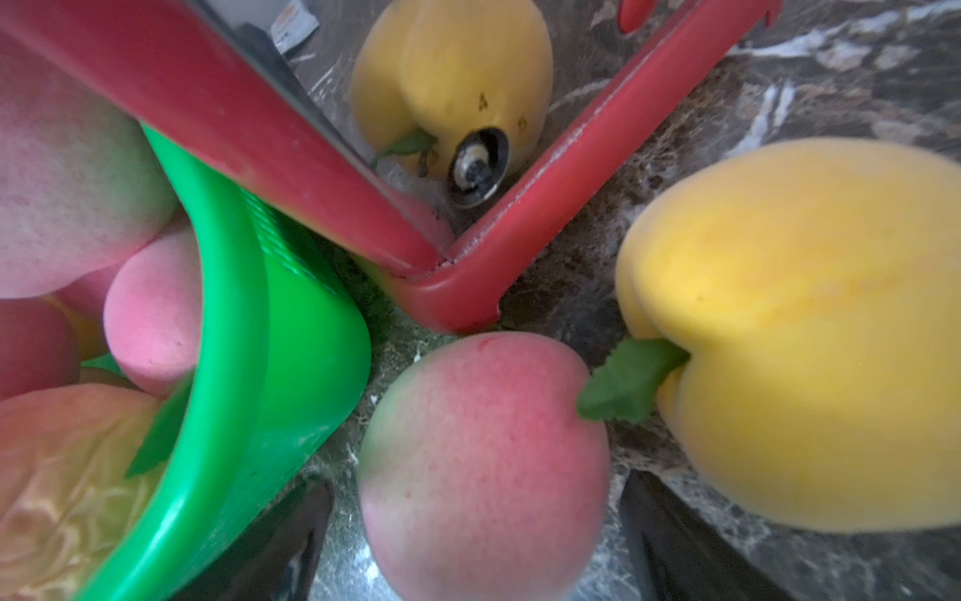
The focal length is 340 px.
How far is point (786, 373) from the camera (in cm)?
6.0
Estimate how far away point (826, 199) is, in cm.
6.3
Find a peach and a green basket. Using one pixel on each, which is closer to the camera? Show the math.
Peach: at (485, 466), depth: about 8.0 cm
Green basket: at (285, 347), depth: about 10.9 cm
Compare the depths: 8.0 < 10.9
Answer: peach
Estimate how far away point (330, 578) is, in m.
0.165
